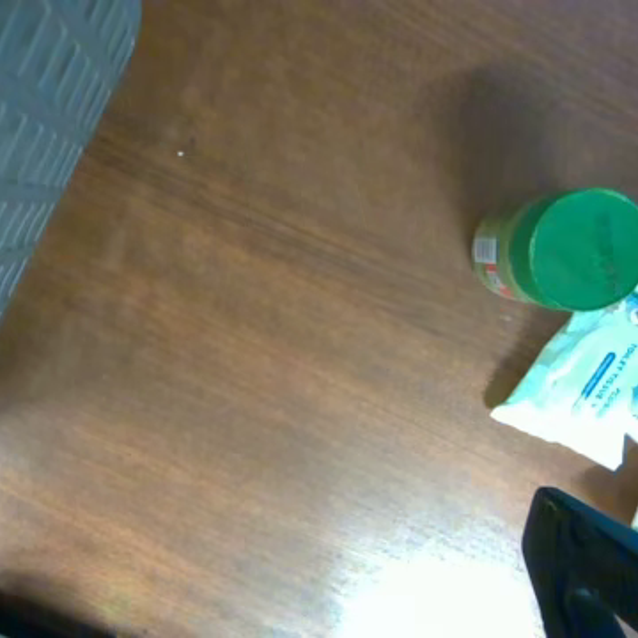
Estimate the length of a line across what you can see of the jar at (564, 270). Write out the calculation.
Actual span ~ 6.3 cm
Edges: (552, 195), (572, 311)
Span in the image = sqrt((572 - 552)**2 + (311 - 195)**2) = 118 px
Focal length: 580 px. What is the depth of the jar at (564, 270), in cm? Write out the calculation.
Distance = focal length * actual span / span in the image = 580 * 6.3 / 118 = 31.0 cm
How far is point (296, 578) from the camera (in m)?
0.418
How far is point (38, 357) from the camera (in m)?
0.398
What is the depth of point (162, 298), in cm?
39.3
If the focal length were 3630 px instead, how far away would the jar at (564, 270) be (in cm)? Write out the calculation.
Distance = focal length * actual span / span in the image = 3630 * 6.3 / 118 = 193.8 cm
